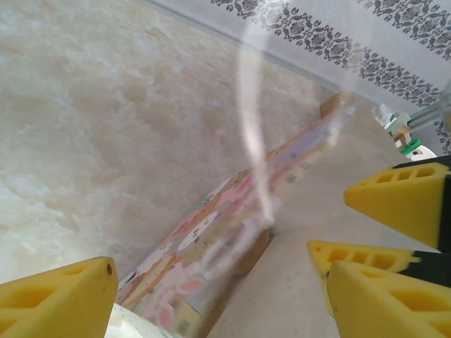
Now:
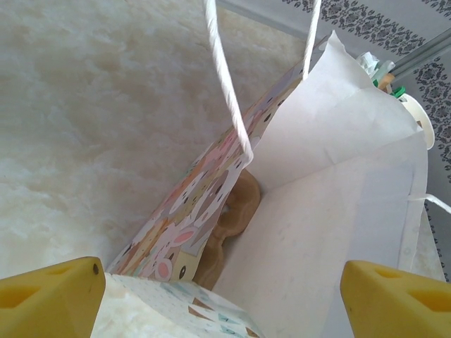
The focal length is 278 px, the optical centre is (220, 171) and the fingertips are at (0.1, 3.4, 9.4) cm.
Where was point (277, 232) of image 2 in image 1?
[284, 279]
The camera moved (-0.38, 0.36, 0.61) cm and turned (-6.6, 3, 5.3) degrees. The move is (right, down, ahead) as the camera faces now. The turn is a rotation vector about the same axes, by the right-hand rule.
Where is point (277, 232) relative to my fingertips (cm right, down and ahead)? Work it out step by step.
In image 1: (284, 279)
Lens distortion: small
With the camera's turn undone = (284, 279) rotated by (6.6, -3, -5.3) degrees = (275, 237)
Shift in y = 237 − 232 = 5 px, too small to triangulate
Estimated depth ≈ 30.9 cm
Right of the camera = (x − centre x) × depth ÷ focal length = (277 − 220) × 30.9 ÷ 278 = 6.3 cm
Down from the camera = (y − centre y) × depth ÷ focal length = (232 − 171) × 30.9 ÷ 278 = 6.8 cm
Offset = (right, down, depth) − fingertips = (6.3, 6.8, 30.9) − (0.1, 3.4, 9.4) = (6.2, 3.4, 21.5) cm
Between the fingers? no
